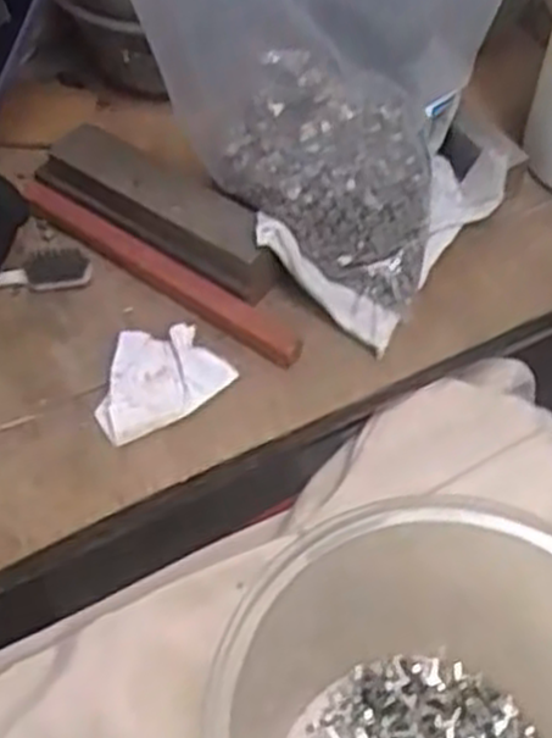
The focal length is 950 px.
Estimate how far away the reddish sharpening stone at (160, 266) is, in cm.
39.8
